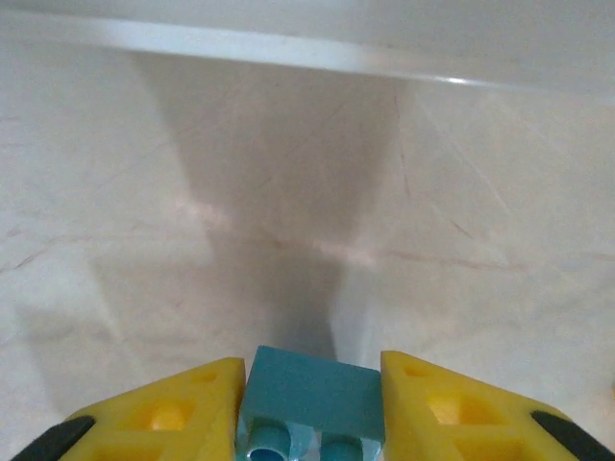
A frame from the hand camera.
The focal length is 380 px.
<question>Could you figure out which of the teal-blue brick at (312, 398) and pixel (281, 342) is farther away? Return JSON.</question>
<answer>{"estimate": "pixel (281, 342)"}</answer>
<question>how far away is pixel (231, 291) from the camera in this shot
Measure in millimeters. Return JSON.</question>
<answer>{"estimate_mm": 106}</answer>
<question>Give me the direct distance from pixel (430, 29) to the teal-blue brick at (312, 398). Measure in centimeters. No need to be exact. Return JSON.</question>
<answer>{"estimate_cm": 8}</answer>
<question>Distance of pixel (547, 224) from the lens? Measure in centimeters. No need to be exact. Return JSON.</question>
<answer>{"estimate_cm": 9}</answer>
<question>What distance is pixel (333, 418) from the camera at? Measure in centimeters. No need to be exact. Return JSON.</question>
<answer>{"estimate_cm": 8}</answer>
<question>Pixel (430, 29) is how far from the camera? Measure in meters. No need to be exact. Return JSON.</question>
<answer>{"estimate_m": 0.07}</answer>
